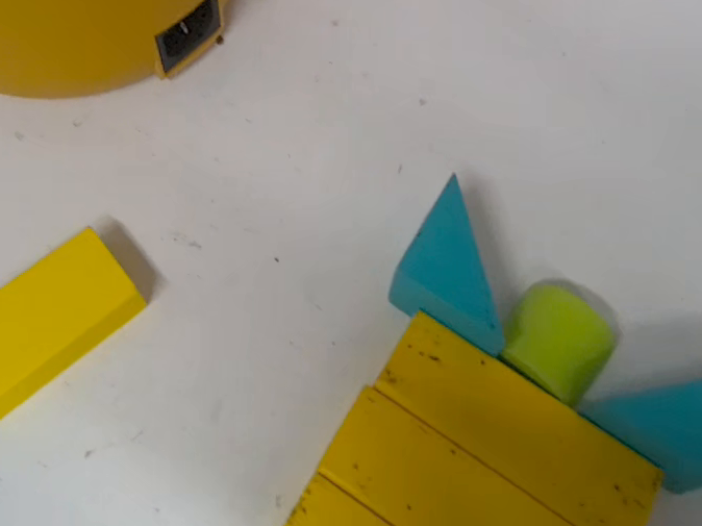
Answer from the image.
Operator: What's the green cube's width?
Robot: about 3.4 centimeters
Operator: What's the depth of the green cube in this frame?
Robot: about 23.2 centimeters
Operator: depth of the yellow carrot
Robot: about 21.5 centimeters
